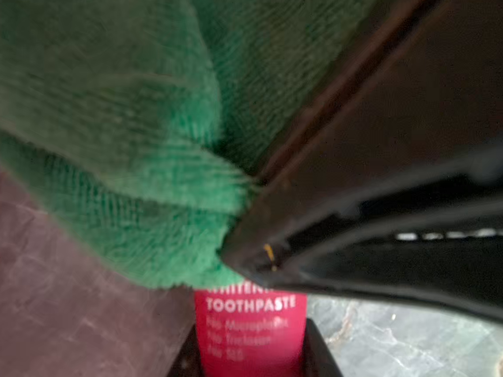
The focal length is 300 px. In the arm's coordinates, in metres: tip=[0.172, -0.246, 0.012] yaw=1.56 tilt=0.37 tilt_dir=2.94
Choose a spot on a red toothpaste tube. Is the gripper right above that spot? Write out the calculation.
Red toothpaste tube: at (247, 317)
Spot straight below the gripper: (253, 334)
Error right in the image ≈ -0.003 m
Error up in the image ≈ 0.019 m
Image right, in the arm's axes = (cos(yaw), sin(yaw)) = (cos(1.56), sin(1.56)) = (0.011, 1.000)
Image up, in the arm's axes = (-sin(yaw), cos(yaw)) = (-1.000, 0.011)
Move = error right · image right + error up · image up = -0.003 · (0.011, 1.000) + 0.019 · (-1.000, 0.011) = (-0.019, -0.003) m
Goal = tip + move = (0.172, -0.246) + (-0.019, -0.003) = (0.153, -0.249) m
Length of the move = √((-0.019)² + (-0.003)²) = 0.019 m
Lined up (within 0.02 m)? 0.019 < 0.02, so yes
